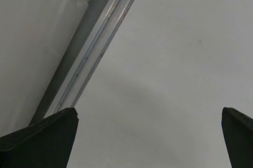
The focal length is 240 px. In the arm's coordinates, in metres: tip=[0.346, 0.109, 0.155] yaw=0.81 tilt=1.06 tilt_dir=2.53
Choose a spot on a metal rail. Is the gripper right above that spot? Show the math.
Metal rail: pixel (112, 20)
Where the gripper would land: (181, 117)
Gap right in the picture ≈ -0.098 m
Gap up in the picture ≈ 0.137 m
Picture right, in the arm's axes = (cos(yaw), sin(yaw)) = (cos(0.81), sin(0.81)) = (0.689, 0.724)
Picture up, in the arm's axes = (-sin(yaw), cos(yaw)) = (-0.724, 0.689)
Move = gap right * picture right + gap up * picture up = -0.098 * (0.689, 0.724) + 0.137 * (-0.724, 0.689) = (-0.167, 0.023) m
New position = tip + move = (0.346, 0.109) + (-0.167, 0.023) = (0.179, 0.132) m
Distance to move = sqrt((-0.167)^2 + 0.023^2) = 0.169 m
Lined up (within 0.02 m)? 0.169 >= 0.02, so no
